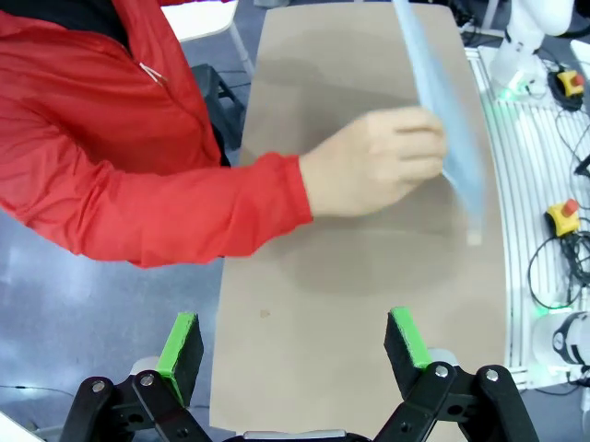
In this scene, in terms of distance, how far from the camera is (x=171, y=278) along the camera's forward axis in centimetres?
170.4

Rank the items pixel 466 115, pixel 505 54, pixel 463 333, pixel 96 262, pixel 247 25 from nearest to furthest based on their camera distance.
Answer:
pixel 463 333 → pixel 466 115 → pixel 505 54 → pixel 96 262 → pixel 247 25

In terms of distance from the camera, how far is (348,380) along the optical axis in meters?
0.591

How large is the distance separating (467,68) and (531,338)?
0.725 m

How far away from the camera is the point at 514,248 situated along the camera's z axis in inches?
28.75

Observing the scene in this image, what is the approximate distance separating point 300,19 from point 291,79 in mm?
267

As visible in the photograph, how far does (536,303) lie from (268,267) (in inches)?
26.59

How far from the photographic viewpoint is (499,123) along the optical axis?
2.729ft

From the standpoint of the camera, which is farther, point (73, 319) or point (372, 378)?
point (73, 319)

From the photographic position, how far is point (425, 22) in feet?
2.685

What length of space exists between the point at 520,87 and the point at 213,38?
86.29 inches

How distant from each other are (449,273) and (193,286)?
4.465 ft

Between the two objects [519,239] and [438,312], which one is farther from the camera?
[519,239]

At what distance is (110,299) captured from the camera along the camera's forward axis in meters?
1.740

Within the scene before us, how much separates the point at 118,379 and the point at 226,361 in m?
1.403

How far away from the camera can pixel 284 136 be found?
0.779 m

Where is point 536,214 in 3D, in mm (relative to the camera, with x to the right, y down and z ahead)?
(663, -36, 741)

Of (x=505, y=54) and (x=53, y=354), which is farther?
(x=53, y=354)

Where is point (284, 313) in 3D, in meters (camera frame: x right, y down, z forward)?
(-0.018, 0.173, 0.654)

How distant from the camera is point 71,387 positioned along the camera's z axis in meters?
1.614

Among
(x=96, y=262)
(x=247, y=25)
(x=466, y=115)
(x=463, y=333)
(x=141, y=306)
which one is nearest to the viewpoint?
(x=463, y=333)

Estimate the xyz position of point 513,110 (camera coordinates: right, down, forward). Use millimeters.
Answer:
(681, -364, 835)

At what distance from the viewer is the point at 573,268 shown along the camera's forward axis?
2.112 feet
